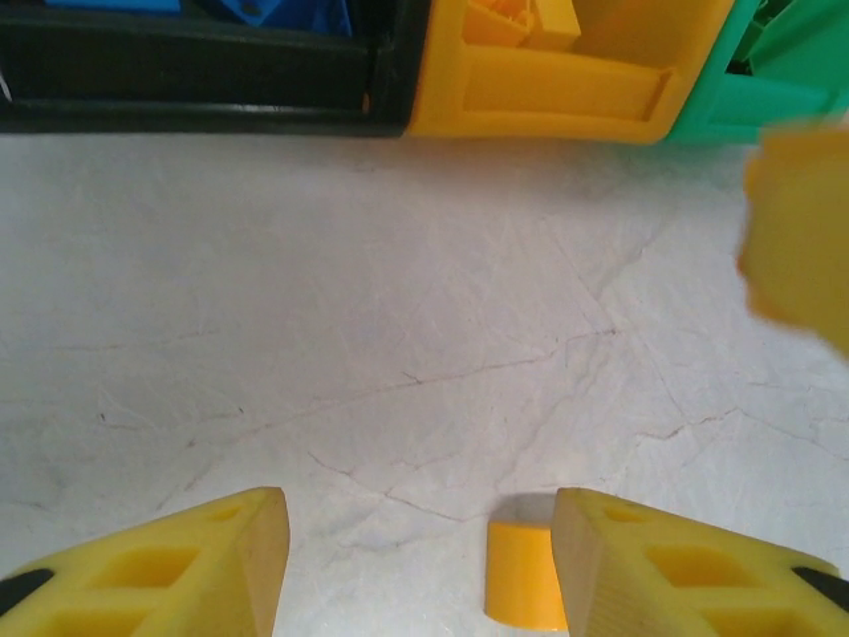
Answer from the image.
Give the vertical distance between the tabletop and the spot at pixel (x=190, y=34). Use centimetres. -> Its height is 4.7 centimeters.
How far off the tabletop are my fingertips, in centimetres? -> I'd estimate 8.1 centimeters.
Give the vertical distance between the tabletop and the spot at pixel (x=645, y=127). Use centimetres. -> It's 3.5 centimeters up.
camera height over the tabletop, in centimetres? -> The camera is at 17.1 centimeters.
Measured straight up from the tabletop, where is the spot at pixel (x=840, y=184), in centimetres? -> Its height is 13.7 centimeters.
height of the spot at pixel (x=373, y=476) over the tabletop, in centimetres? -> Its height is 0.0 centimeters.
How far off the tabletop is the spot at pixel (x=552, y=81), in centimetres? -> Its height is 4.5 centimeters.
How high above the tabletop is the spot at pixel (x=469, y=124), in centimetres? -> Its height is 3.6 centimeters.
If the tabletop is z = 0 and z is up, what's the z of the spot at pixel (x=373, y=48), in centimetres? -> It's 4.8 centimeters up.
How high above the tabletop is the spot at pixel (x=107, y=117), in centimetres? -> It's 3.4 centimeters up.
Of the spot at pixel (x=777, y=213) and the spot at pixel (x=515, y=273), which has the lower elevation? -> It's the spot at pixel (x=515, y=273).
